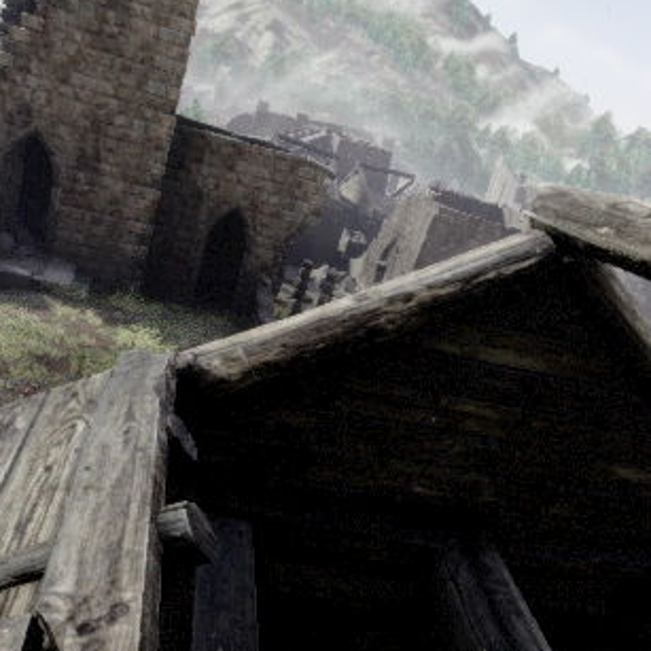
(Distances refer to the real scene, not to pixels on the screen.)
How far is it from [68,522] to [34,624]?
0.53 meters

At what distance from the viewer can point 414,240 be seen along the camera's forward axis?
1379 inches

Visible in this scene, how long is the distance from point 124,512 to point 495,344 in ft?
10.3

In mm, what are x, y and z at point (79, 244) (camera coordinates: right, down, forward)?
(-8293, -2734, 23040)

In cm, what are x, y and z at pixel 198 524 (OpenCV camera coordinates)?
(-55, 86, 295)

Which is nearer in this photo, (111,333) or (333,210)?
(111,333)

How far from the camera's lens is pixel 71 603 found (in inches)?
97.7

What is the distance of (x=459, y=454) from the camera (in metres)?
5.34

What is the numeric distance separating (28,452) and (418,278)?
274 cm

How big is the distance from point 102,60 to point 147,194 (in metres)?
4.28

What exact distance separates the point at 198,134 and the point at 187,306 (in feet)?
20.1

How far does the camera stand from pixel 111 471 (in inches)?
127

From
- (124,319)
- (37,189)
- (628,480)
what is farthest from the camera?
(37,189)

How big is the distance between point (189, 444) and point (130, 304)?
19027 mm

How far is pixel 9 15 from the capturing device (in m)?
23.1

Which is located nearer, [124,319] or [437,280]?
[437,280]

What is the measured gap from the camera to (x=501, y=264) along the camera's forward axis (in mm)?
4798

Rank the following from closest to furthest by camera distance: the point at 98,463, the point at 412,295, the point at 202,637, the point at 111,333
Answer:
the point at 98,463 → the point at 202,637 → the point at 412,295 → the point at 111,333

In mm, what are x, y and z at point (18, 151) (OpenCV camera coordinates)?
(-10068, -5716, 22393)

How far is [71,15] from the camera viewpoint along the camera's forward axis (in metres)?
20.5

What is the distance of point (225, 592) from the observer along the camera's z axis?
416cm

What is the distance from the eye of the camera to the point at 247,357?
464cm

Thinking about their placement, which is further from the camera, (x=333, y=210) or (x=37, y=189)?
(x=333, y=210)
